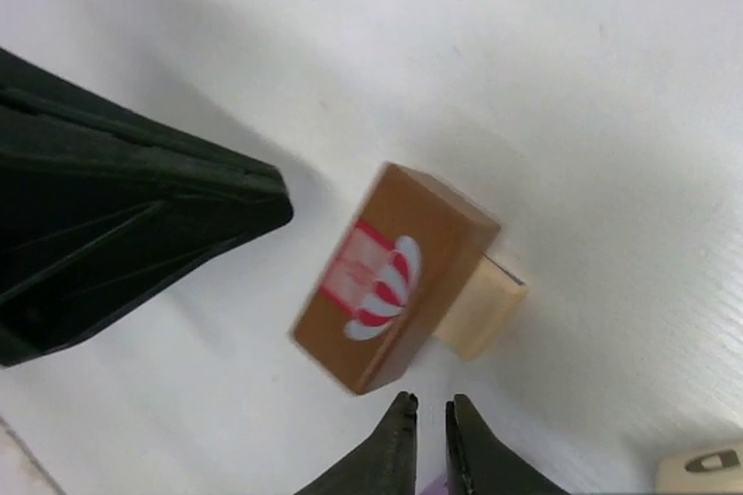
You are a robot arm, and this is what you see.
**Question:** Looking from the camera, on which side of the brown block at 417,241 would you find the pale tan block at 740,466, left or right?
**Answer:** Right.

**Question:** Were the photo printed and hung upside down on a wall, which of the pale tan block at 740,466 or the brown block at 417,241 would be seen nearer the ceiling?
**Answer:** The pale tan block.

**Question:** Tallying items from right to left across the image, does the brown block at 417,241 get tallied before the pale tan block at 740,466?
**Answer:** No.

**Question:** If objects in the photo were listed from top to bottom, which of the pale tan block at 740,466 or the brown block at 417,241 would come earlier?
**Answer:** The brown block.

